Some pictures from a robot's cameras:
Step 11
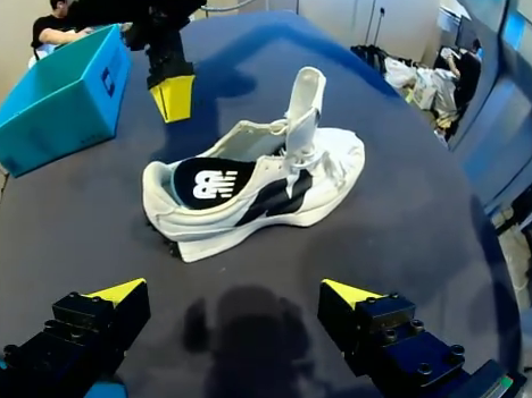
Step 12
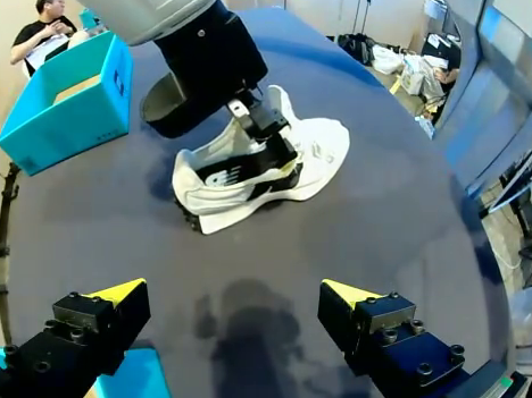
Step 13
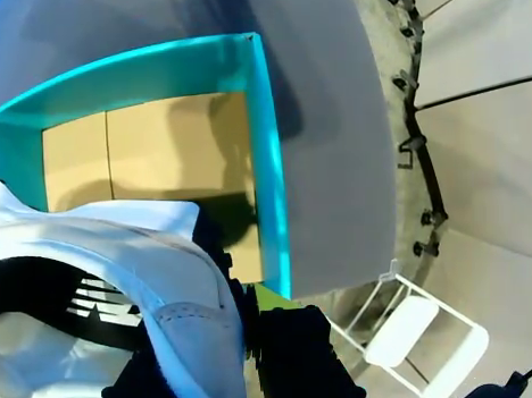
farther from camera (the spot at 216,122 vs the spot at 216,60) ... spot at 216,122
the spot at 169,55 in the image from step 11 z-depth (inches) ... 6
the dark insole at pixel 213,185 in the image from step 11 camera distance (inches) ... 9
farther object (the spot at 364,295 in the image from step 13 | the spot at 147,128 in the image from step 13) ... spot at 364,295 in the image from step 13
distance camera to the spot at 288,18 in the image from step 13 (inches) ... 12
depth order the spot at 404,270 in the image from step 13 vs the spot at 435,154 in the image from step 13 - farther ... spot at 404,270 in the image from step 13
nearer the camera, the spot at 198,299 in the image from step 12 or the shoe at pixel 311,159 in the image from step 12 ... spot at 198,299 in the image from step 12
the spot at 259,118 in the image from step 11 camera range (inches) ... 16
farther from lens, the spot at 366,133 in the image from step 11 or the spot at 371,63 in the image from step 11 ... spot at 371,63 in the image from step 11
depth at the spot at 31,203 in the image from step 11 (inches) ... 11
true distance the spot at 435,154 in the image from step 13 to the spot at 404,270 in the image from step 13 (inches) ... 29
